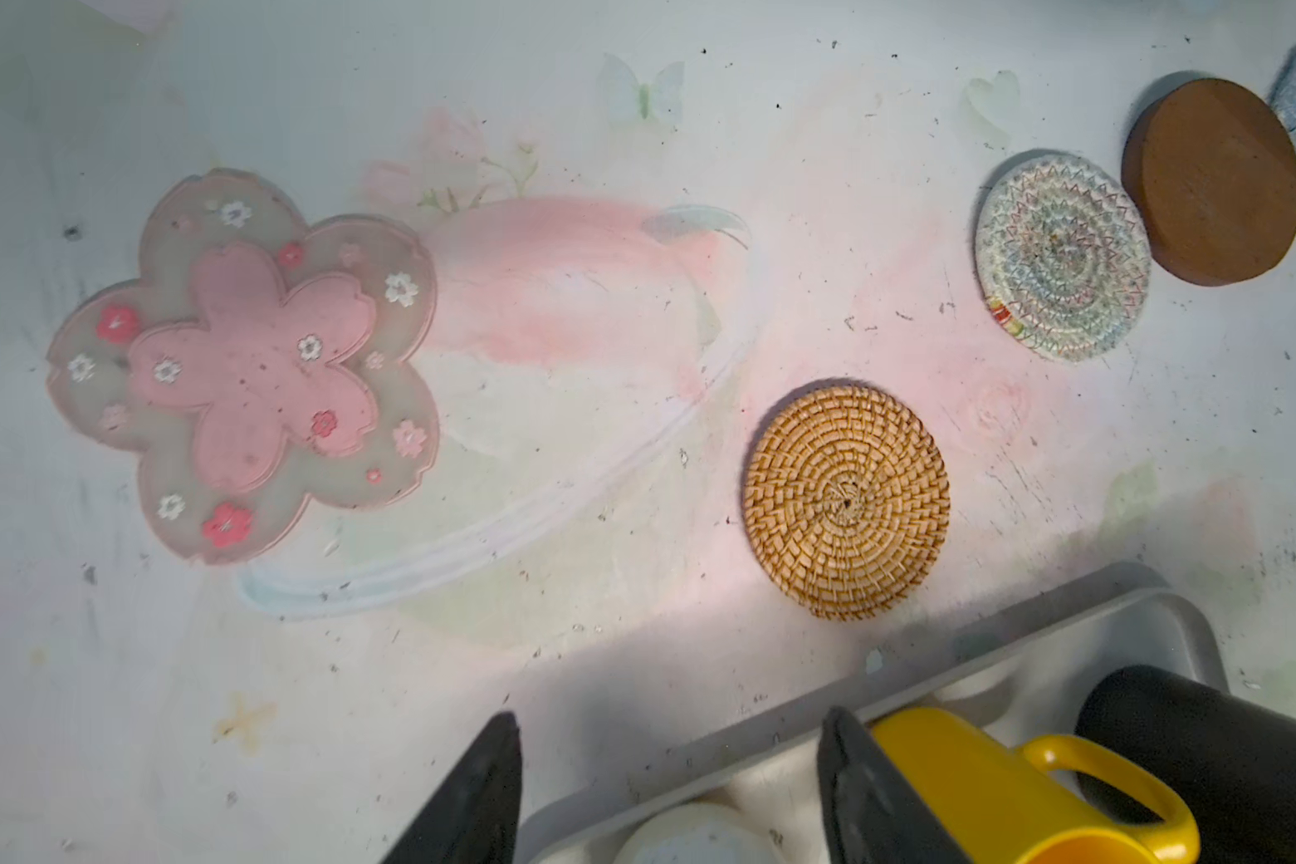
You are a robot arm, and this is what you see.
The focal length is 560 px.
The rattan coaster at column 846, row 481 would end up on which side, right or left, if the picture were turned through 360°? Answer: right
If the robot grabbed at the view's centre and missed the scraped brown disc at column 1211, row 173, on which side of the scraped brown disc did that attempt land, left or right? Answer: left
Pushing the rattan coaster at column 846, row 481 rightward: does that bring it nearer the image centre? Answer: no
